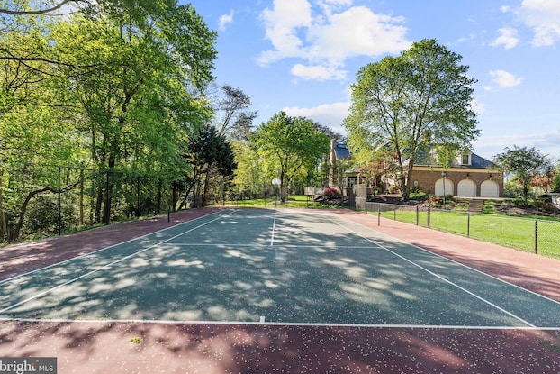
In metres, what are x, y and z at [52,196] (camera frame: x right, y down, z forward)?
(-13.66, 0.54, 15.67)

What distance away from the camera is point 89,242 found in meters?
9.64

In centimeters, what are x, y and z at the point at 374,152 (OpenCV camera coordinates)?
(1071, -389, 2919)

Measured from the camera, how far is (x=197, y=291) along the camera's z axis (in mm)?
5166

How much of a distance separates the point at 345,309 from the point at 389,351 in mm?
1161

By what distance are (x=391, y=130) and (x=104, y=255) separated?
96.5 ft

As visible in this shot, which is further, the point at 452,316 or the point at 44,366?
the point at 452,316

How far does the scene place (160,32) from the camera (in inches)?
666

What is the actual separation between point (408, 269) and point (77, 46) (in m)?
16.8

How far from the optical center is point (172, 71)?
1696cm

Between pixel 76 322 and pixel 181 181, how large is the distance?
22095 mm

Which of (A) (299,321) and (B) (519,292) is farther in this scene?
(B) (519,292)

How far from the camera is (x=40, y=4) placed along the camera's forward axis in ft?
35.6

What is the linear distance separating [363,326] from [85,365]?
361 cm

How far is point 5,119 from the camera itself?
35.0ft

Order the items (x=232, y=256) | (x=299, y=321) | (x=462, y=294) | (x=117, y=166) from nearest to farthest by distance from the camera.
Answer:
(x=299, y=321), (x=462, y=294), (x=232, y=256), (x=117, y=166)

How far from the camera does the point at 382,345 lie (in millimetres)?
3473

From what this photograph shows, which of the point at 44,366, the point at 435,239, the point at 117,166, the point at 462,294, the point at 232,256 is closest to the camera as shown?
the point at 44,366

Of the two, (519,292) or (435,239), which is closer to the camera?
(519,292)

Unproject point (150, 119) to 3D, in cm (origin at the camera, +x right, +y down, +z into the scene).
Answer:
(-799, -418, 1603)

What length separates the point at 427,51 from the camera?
25836 mm

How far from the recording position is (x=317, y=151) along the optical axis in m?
32.5

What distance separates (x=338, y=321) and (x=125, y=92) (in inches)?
748
